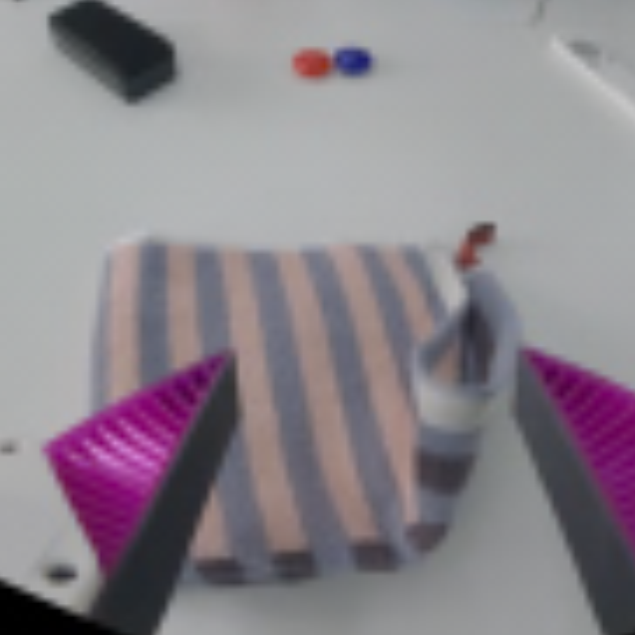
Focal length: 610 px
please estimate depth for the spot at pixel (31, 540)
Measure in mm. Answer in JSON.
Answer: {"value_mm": 85}
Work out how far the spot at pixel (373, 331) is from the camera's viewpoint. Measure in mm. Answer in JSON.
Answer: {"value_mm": 308}
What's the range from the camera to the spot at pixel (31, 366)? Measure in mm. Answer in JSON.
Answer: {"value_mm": 311}
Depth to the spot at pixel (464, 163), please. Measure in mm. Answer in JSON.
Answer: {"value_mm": 405}
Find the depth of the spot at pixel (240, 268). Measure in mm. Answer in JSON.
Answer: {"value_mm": 329}
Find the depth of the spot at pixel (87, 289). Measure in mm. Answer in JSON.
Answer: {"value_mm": 339}
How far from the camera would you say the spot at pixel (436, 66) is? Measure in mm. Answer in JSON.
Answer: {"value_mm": 467}
